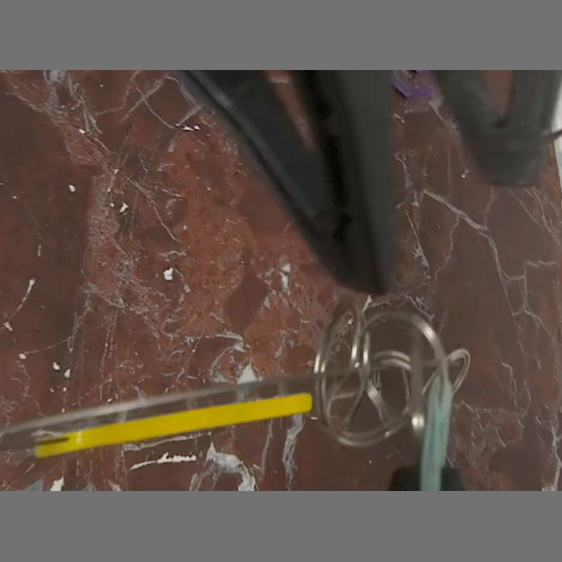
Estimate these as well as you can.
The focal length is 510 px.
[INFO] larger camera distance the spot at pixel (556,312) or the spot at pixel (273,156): the spot at pixel (556,312)
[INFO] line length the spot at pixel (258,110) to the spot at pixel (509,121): 6 cm
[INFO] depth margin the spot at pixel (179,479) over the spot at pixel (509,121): 21 cm
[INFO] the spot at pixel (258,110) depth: 9 cm
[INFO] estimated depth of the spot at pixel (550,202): 50 cm
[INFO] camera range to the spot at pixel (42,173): 30 cm
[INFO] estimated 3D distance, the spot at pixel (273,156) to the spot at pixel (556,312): 48 cm
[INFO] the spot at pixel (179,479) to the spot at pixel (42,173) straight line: 17 cm
